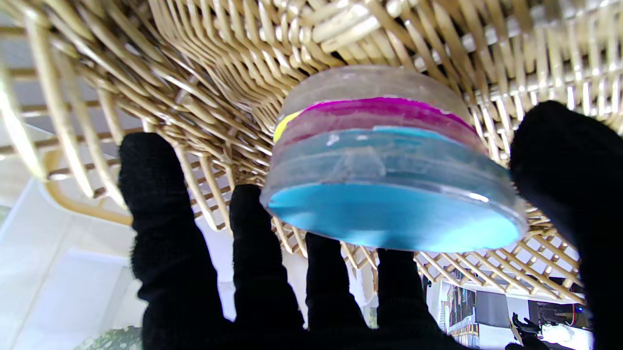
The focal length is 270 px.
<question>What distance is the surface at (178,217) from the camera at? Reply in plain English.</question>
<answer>Approximately 92 millimeters.</answer>
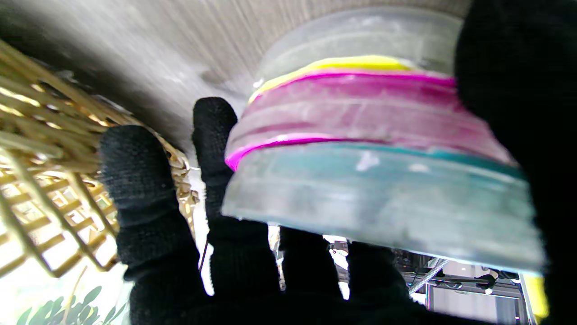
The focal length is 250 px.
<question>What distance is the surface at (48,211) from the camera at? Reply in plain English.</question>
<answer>Approximately 84 millimeters.</answer>
